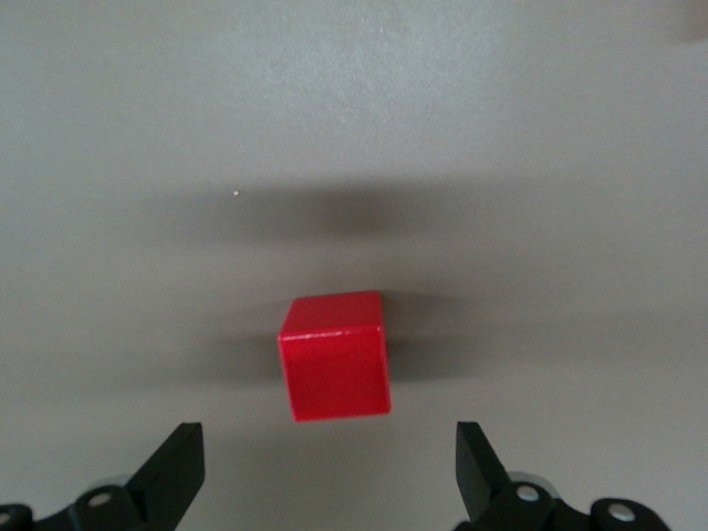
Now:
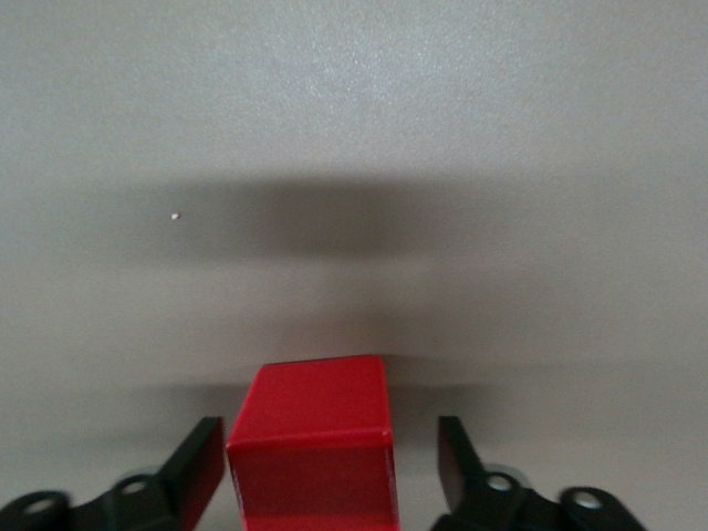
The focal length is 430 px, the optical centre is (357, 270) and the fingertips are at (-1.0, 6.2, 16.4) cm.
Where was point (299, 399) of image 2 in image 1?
[322, 315]
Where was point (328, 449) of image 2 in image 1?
[343, 340]
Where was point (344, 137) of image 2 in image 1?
[351, 138]
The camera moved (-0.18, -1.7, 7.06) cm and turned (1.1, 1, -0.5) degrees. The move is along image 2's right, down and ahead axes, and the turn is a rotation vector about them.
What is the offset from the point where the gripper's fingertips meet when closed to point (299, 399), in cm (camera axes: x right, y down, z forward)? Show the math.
In image 1: (322, 315)
Lens distortion: small
Without the rotation = (322, 315) rotated by (-1.1, -1, 0.5) degrees = (314, 323)
Parallax in y = 323 - 399 = -76 px
Pixels from centre = 323 - 270 = 53 px
Depth = (focal length * move down - pixels from centre * move ahead) / parallax = (430 * (-1.7) - 53 * 7.06) / (-76) = (-731 - 374.18) / (-76) = -1105.18 / (-76) = 14.5 cm
Right of the camera = (x - centre x) * depth / focal length = (299 - 357) * 14.5 / 430 = -2.0 cm
Down from the camera = (y - centre y) * depth / focal length = (399 - 270) * 14.5 / 430 = 4.3 cm
Offset = (right, down, depth) - fingertips = (-2.0, 4.3, 14.5) - (-1.0, 6.2, 16.4) = (-1.0, -1.9, -1.9) cm
Would closing now pinch that exact spot? no
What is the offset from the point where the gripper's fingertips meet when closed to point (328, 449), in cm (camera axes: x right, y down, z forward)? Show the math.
In image 1: (343, 340)
Lens distortion: small
Without the rotation = (343, 340) rotated by (-1.1, -1, 0.5) degrees = (335, 348)
Parallax in y = 348 - 449 = -101 px
Pixels from centre = 348 - 270 = 78 px
Depth = (focal length * move down - pixels from centre * move ahead) / parallax = (430 * (-1.7) - 78 * 7.06) / (-101) = (-731 - 550.68) / (-101) = -1281.68 / (-101) = 12.7 cm
Right of the camera = (x - centre x) * depth / focal length = (328 - 357) * 12.7 / 430 = -0.9 cm
Down from the camera = (y - centre y) * depth / focal length = (449 - 270) * 12.7 / 430 = 5.3 cm
Offset = (right, down, depth) - fingertips = (-0.9, 5.3, 12.7) - (-1.0, 6.2, 16.4) = (0.1, -0.9, -3.7) cm
Would closing now pinch that exact spot? maybe
